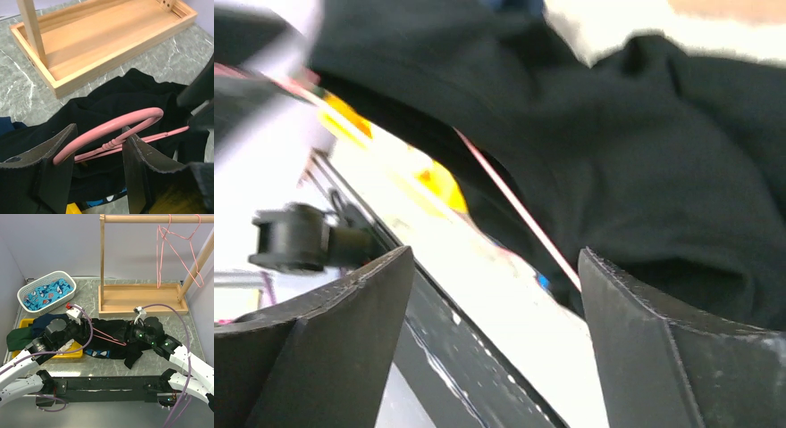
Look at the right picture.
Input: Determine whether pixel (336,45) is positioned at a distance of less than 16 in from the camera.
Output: yep
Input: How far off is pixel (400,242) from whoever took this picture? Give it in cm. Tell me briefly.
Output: The range from the camera to pixel (400,242) is 50.2 cm.
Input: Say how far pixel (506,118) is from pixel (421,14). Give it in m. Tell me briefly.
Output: Straight-line distance, pixel (506,118) to pixel (421,14): 0.081 m.
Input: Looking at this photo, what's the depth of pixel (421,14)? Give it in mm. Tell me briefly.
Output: Pixel (421,14) has a depth from the camera of 207 mm.
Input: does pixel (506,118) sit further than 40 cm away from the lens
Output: nope
